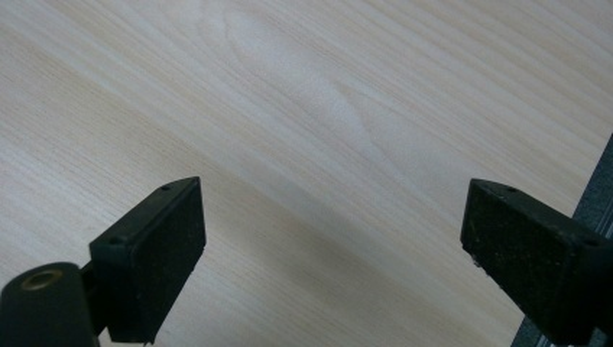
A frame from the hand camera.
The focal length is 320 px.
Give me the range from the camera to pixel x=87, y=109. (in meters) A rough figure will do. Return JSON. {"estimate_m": 0.16}
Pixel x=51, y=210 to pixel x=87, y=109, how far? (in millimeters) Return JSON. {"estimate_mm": 52}
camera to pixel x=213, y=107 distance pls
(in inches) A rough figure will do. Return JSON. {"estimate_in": 6}
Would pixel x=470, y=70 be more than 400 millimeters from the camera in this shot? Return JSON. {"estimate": false}
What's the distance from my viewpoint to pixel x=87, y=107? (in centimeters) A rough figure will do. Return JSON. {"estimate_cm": 16}
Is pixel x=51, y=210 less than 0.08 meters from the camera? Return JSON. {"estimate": false}
